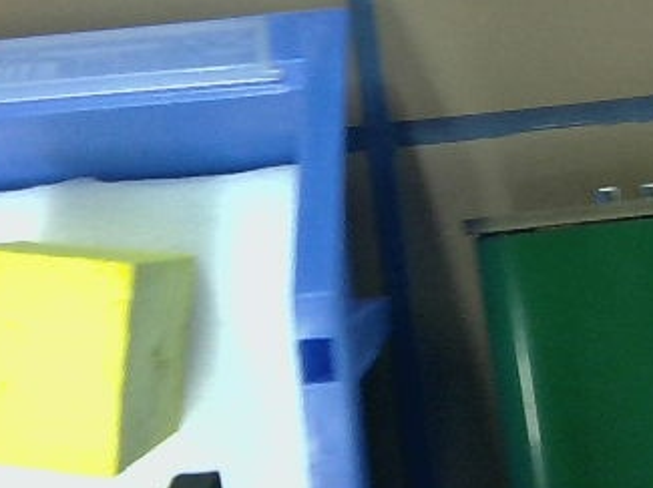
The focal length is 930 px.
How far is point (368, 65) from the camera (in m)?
0.37
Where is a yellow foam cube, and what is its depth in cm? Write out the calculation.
Position in the image: (59, 342)
Endpoints: (48, 468), (69, 248)
Size in pixels = sqrt((69 - 48)**2 + (468 - 248)**2) = 221 px
True size ~ 6.3 cm
Distance from the camera = focal length * true size / size in pixels = 930 * 6.3 / 221 = 26.5 cm
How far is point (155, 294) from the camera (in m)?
0.29
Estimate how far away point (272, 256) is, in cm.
33.1
